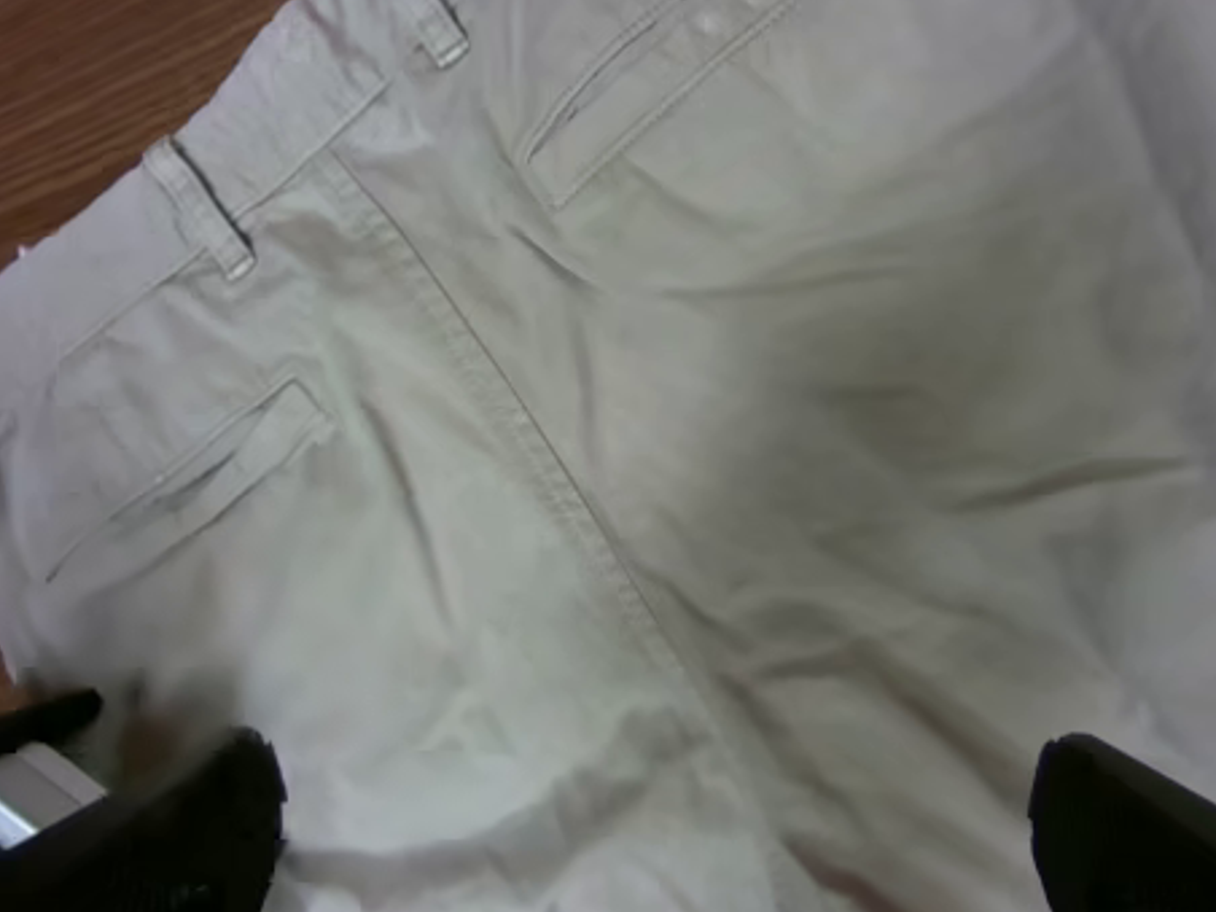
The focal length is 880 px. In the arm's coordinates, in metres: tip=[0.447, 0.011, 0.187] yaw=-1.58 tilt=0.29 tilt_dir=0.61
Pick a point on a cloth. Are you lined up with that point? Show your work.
Cloth: pixel (725, 396)
Going straight down, the gripper lands at: (761, 457)
Offset right in the image ≈ -0.012 m
Offset up in the image ≈ 0.019 m
Image right, in the arm's axes = (cos(yaw), sin(yaw)) = (cos(-1.58), sin(-1.58)) = (-0.009, -1.000)
Image up, in the arm's axes = (-sin(yaw), cos(yaw)) = (1.000, -0.009)
Move = offset right × image right + offset up × image up = -0.012 × (-0.009, -1.000) + 0.019 × (1.000, -0.009) = (0.019, 0.012) m
Target = tip + move = (0.447, 0.011) + (0.019, 0.012) = (0.466, 0.023) m
Distance to move = √(0.019² + 0.012²) = 0.022 m
Lined up (within 0.02 m)? 0.022 ≥ 0.02, so no
